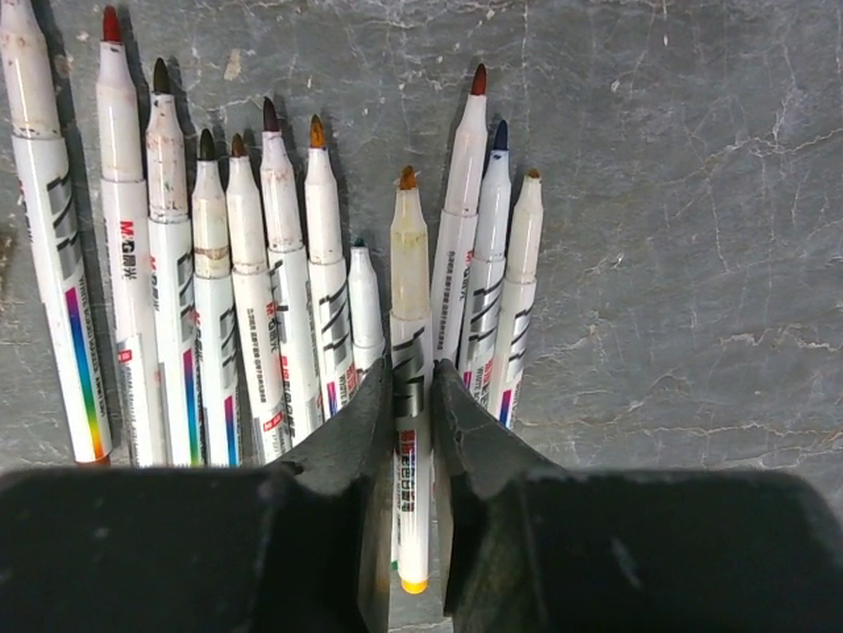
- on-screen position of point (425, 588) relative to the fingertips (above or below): below
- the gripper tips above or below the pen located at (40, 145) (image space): below
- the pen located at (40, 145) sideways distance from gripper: 8.3 centimeters to the left
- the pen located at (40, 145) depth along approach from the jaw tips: 2.1 centimeters
